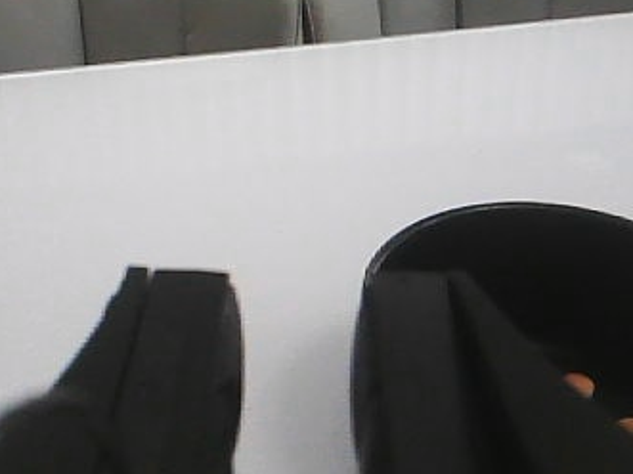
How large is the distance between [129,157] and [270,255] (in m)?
0.176

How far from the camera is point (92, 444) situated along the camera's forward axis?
0.257 ft

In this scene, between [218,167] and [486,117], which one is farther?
[486,117]

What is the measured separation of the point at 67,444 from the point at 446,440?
0.035m

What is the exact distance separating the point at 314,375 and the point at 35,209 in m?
0.263

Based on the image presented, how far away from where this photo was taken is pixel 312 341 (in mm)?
528

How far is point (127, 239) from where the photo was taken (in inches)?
24.46

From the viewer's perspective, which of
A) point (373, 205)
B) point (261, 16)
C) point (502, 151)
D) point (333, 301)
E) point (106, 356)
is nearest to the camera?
point (106, 356)

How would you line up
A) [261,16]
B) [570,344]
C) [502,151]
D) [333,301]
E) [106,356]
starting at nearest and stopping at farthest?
[106,356] → [570,344] → [333,301] → [502,151] → [261,16]

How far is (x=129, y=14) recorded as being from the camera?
44.19 inches

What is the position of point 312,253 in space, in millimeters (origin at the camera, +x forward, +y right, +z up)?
(605, -2, -10)

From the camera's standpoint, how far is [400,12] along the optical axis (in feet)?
3.956

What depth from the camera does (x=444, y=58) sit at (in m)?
0.884

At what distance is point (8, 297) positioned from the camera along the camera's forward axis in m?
0.567

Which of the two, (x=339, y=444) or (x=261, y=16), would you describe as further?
(x=261, y=16)

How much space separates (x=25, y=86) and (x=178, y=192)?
0.245 meters

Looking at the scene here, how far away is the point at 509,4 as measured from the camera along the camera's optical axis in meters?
1.237

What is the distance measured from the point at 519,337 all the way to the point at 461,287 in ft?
0.042

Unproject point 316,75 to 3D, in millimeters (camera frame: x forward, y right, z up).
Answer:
(849, 0, 148)

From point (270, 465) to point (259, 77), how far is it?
471 mm

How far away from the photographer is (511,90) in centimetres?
82.1

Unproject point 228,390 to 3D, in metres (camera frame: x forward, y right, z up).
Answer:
(0.096, -0.009, -0.015)
